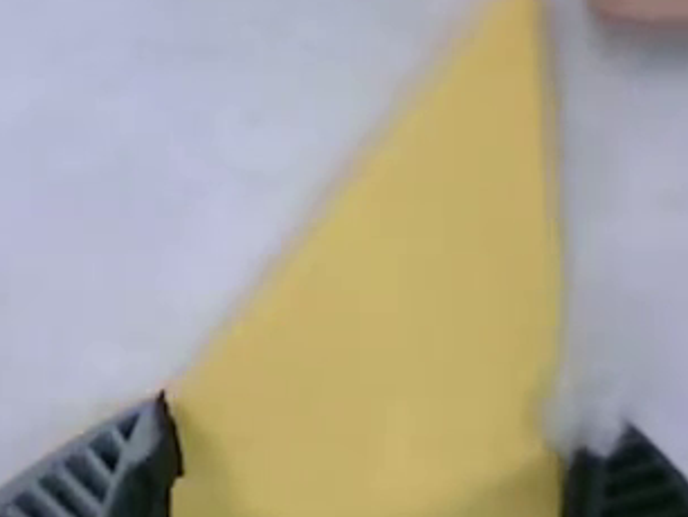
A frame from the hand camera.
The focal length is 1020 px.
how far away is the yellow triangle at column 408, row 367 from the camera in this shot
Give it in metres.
0.127 m
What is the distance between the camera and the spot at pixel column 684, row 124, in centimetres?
11.7 cm
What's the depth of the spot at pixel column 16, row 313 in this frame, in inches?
4.7 in
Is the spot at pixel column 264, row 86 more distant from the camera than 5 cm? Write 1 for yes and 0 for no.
1
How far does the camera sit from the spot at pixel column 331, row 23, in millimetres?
108 mm
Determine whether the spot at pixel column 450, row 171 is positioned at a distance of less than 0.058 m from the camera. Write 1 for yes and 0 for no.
0
